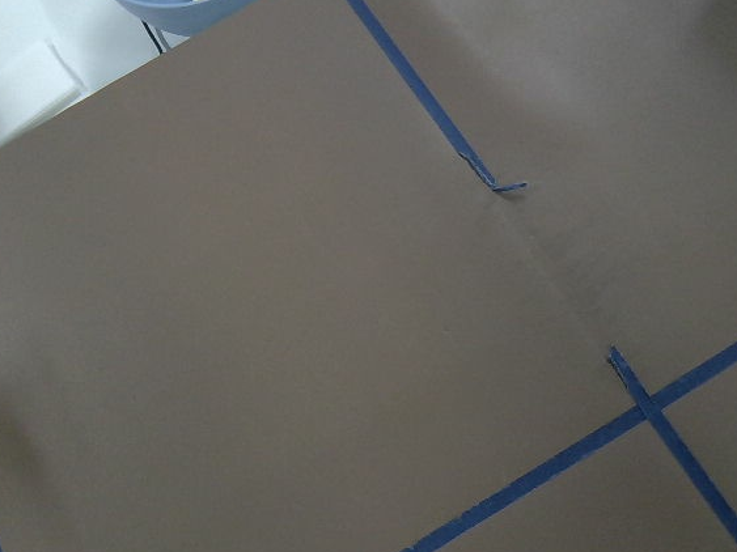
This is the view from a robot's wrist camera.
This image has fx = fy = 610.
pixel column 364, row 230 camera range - 16.3 inches
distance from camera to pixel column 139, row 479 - 15.2 inches
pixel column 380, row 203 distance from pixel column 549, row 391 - 6.5 inches
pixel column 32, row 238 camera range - 17.2 inches
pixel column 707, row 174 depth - 15.8 inches
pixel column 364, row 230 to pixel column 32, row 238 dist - 9.5 inches
